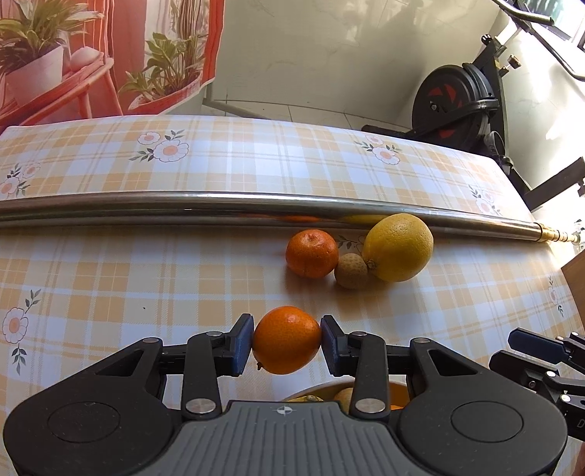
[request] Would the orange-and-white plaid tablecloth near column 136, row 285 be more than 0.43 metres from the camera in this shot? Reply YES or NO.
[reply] NO
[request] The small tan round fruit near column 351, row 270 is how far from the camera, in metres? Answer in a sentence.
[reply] The small tan round fruit near column 351, row 270 appears at a camera distance of 0.218 metres.
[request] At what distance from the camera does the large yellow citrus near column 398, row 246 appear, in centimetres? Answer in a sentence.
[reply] In camera coordinates, the large yellow citrus near column 398, row 246 has a depth of 21.1 centimetres.
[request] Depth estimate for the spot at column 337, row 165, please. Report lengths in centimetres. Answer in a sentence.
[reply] The depth of the spot at column 337, row 165 is 32.6 centimetres.
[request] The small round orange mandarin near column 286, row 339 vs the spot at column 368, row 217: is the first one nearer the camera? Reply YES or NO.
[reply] YES
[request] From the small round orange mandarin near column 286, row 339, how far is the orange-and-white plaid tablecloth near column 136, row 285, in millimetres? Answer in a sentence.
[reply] The estimated distance from the orange-and-white plaid tablecloth near column 136, row 285 to the small round orange mandarin near column 286, row 339 is 133 millimetres.
